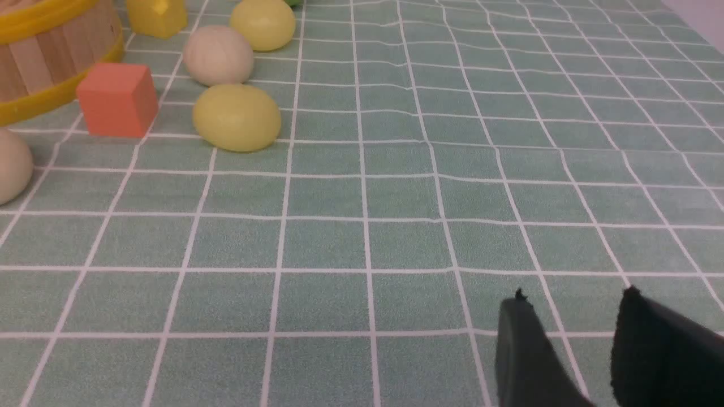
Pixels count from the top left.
> Based on this photo, what's the distance between the surface at (147, 173) and the yellow bun at (236, 117)?
a. 303 millimetres b. 140 millimetres c. 65 millimetres
c
> nearer the camera? the surface at (244, 123) or the surface at (332, 320)
a. the surface at (244, 123) b. the surface at (332, 320)
b
> What's the z-distance of the surface at (34, 46) from the camera?
a. 598 millimetres b. 332 millimetres
b
